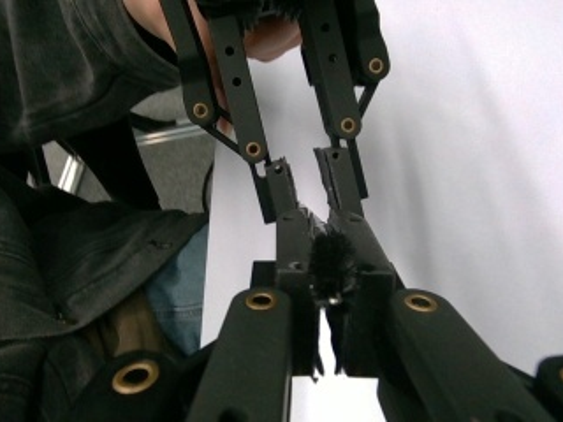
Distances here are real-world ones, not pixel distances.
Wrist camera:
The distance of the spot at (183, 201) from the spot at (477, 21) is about 978 millimeters.
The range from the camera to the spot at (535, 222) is 218 millimeters.
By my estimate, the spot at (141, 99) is 337 millimeters from the camera.
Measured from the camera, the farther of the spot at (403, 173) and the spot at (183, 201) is the spot at (183, 201).
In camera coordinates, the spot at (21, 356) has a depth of 253 millimeters.
